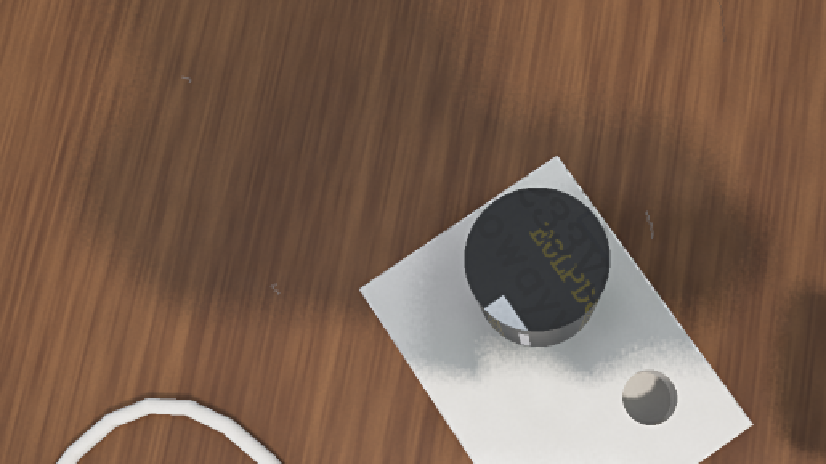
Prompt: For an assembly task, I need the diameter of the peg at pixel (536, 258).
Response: Approx. 1 inch

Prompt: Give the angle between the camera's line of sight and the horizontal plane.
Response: Approx. 75 degrees

